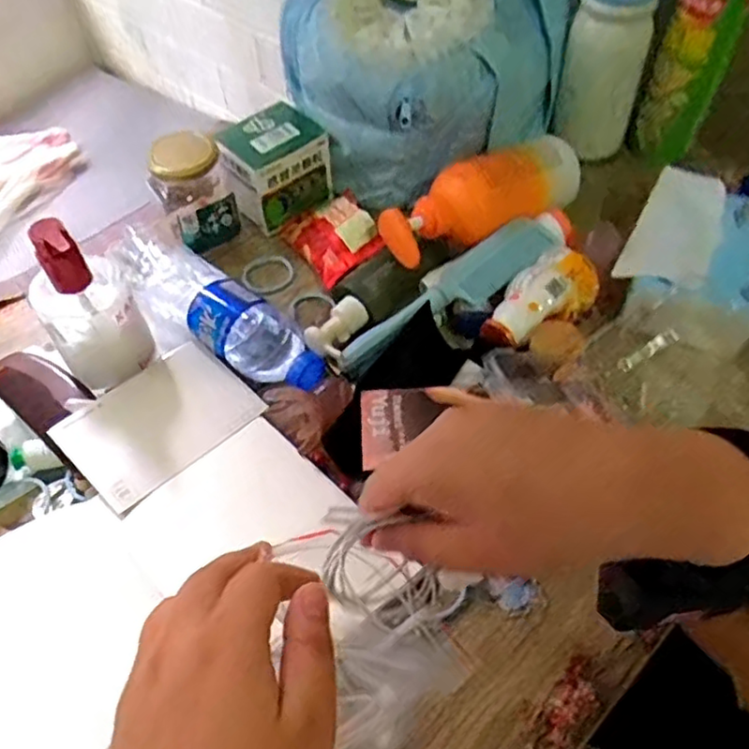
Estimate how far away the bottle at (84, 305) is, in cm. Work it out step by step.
Opposite edges: (37, 221), (129, 379)
Real size ≈ 14.0 cm
Size in pixels = √((129 - 37)² + (379 - 221)²) = 183 px
Focal length ≈ 660 px
Depth = focal length × real size / size in pixels = 660 × 14.0 / 183 = 50.5 cm
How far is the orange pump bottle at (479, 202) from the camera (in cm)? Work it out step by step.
Opposite edges: (382, 239), (576, 156)
Real size ≈ 19.0 cm
Size in pixels = √((576 - 382)² + (239 - 156)²) = 211 px
Depth = focal length × real size / size in pixels = 660 × 19.0 / 211 = 59.4 cm
